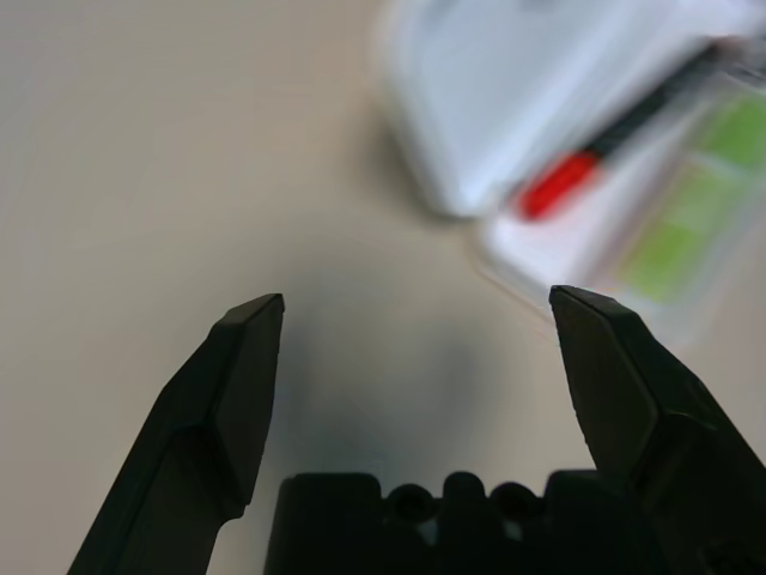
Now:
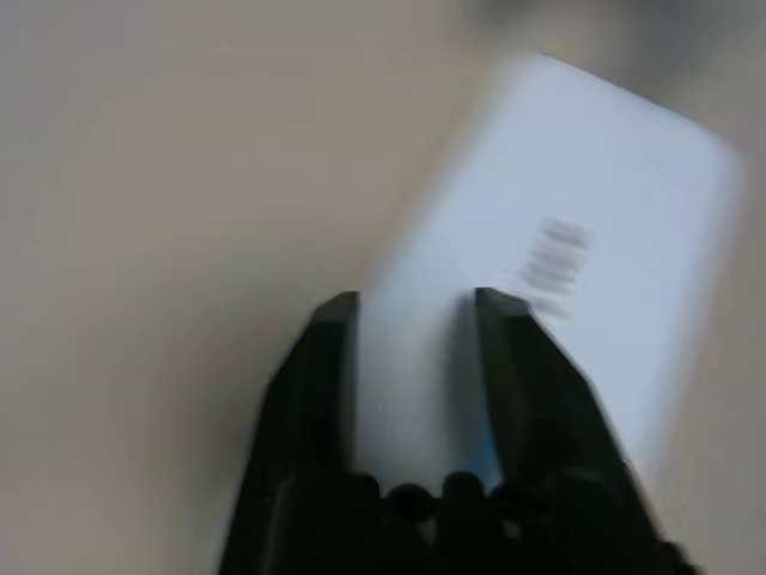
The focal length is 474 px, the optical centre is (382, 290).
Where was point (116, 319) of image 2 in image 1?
[395, 103]
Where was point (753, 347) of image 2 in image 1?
out of view
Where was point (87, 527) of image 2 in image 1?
[390, 221]
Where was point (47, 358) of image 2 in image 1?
[354, 124]
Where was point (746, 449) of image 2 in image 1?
out of view
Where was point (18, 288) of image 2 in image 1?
[330, 81]
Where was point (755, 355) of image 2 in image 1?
out of view
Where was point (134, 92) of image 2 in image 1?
out of view
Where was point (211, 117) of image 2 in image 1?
out of view
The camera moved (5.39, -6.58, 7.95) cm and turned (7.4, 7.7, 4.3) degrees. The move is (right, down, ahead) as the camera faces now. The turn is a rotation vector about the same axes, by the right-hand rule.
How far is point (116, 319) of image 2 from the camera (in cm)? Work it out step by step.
Match in image 1: (395, 103)
Lens distortion: small
With the camera's turn undone = (395, 103) rotated by (-7.4, -7.7, -4.3) degrees = (320, 172)
Shift in x = 320 - 116 = 204 px
Pixels from centre = 320 - 382 = -62 px
Depth = (focal length * move right - pixels from centre * move ahead) / shift = (474 * 5.39 - (-62) * 7.95) / 204 = (2554.86 - (-492.9)) / 204 = 3047.76 / 204 = 14.9 cm
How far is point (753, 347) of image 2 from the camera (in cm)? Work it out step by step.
Match in image 1: out of view, so can't triangulate
Estimated depth: about 16.9 cm
